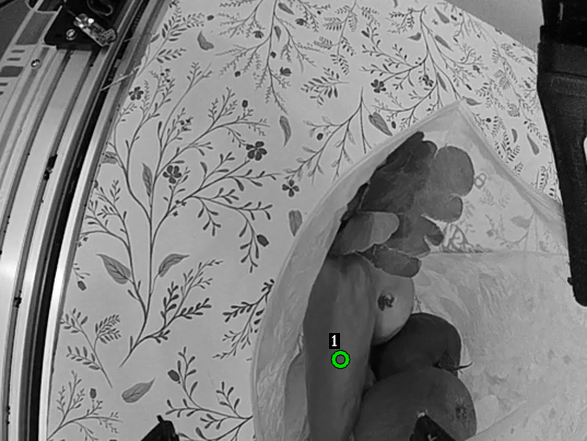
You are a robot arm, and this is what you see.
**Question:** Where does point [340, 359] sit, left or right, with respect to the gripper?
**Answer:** right

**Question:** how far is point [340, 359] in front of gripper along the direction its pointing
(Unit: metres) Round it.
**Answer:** 0.09

